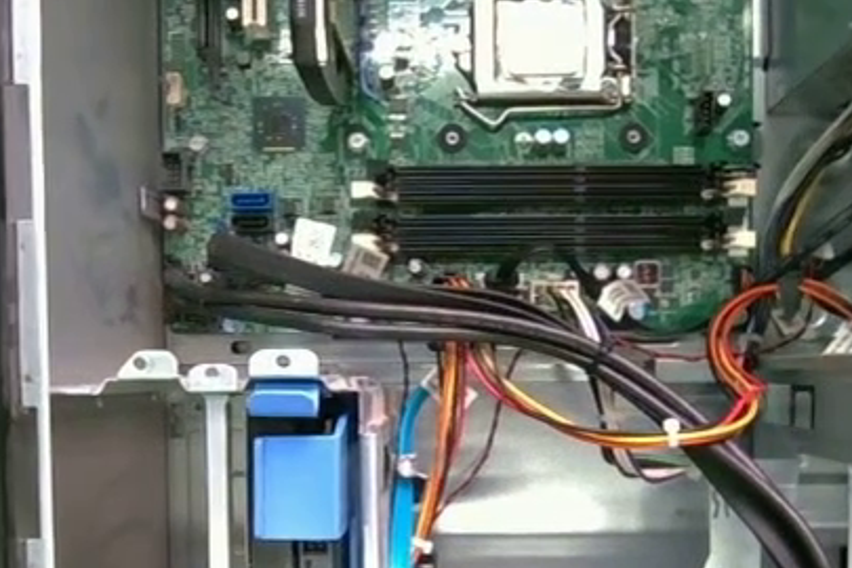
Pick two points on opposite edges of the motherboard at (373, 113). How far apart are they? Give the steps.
Real size: about 24.5 cm
Edge pixels: (165, 113), (752, 113)
Size in pixels = 752 - 165 = 587 px
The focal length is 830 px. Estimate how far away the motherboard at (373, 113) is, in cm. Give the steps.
Depth = focal length * real size / size in pixels = 830 * 24.5 / 587 = 34.6 cm
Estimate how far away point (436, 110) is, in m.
0.346
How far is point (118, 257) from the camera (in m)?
0.311
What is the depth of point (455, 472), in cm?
37.0
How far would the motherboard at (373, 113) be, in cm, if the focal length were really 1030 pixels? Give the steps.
Depth = focal length * real size / size in pixels = 1030 * 24.5 / 587 = 43.0 cm
